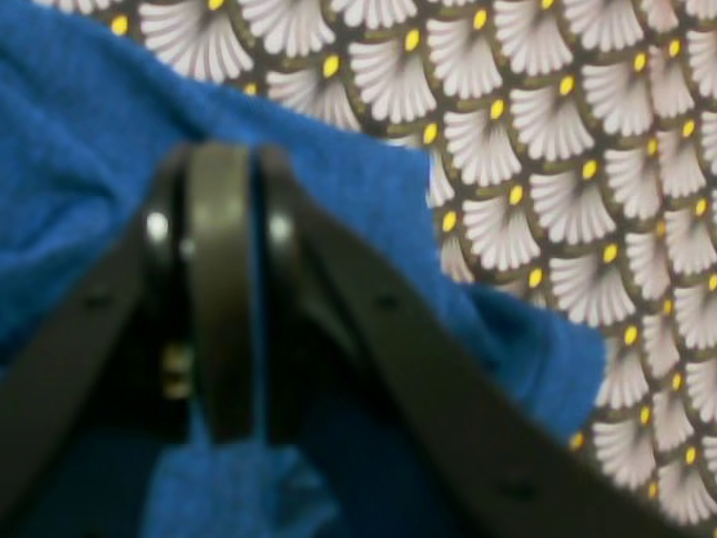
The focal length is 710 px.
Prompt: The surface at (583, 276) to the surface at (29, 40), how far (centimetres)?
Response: approx. 18.6 centimetres

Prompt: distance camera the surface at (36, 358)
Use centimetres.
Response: approx. 7.1 centimetres

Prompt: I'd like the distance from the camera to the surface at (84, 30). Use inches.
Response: approx. 6.4 inches

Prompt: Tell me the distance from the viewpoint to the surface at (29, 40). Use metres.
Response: approx. 0.156 metres

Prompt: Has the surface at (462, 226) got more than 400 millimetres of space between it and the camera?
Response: nope

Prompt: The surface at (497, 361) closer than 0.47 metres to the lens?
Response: yep

